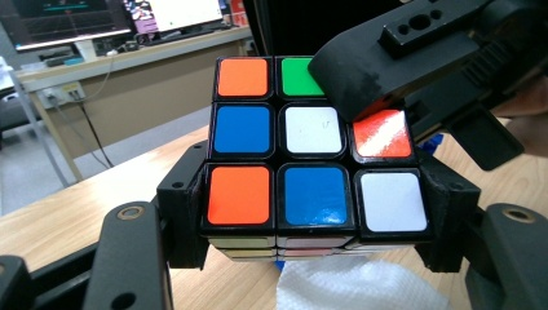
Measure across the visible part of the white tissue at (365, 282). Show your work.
Actual size ≈ 9.9 cm
Endpoints: (279, 282), (425, 282)
Apparent size = 425 − 279 = 146 px
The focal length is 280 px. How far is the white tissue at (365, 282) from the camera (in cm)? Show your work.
Distance = focal length × actual size / apparent size = 280 × 9.9 / 146 = 19.0 cm
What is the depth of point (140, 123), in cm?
152.2
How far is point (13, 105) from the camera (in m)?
2.659
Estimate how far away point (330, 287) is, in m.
0.187
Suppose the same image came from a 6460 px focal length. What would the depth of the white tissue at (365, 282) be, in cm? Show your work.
Distance = focal length × actual size / apparent size = 6460 × 9.9 / 146 = 438.0 cm
